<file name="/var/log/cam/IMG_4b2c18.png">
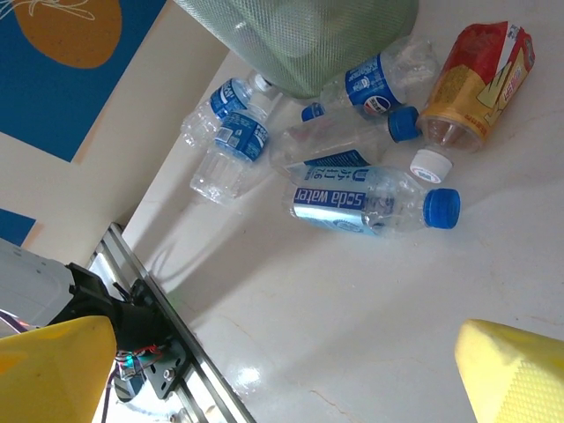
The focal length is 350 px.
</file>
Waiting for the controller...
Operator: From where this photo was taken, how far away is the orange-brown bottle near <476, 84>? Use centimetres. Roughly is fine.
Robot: 27 centimeters
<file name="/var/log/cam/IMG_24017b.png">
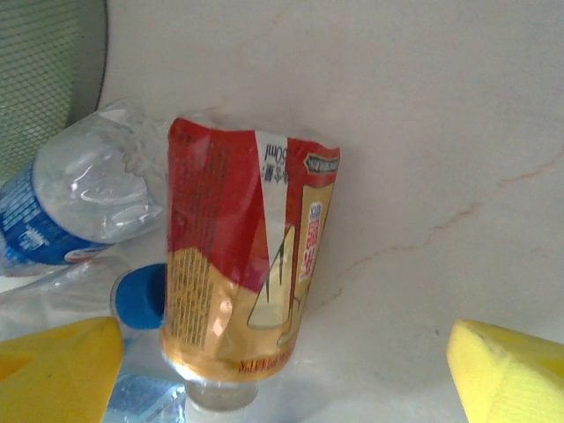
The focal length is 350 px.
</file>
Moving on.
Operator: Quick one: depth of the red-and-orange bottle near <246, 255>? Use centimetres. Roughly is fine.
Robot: 11 centimeters
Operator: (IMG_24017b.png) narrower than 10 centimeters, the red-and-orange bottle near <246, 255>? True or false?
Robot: true
